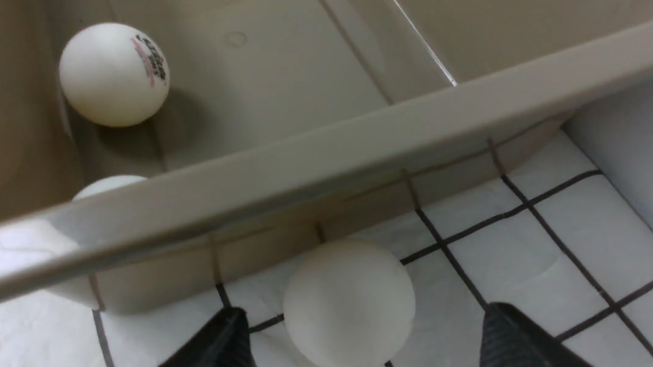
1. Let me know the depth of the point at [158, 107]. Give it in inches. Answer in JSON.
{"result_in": 8.9}
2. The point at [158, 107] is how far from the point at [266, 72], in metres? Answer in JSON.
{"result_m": 0.055}
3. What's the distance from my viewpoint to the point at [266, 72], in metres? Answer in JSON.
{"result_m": 0.258}
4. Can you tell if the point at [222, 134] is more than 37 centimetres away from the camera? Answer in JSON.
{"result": false}
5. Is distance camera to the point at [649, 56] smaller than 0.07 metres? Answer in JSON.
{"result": false}
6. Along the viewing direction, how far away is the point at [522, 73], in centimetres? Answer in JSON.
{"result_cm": 13.2}
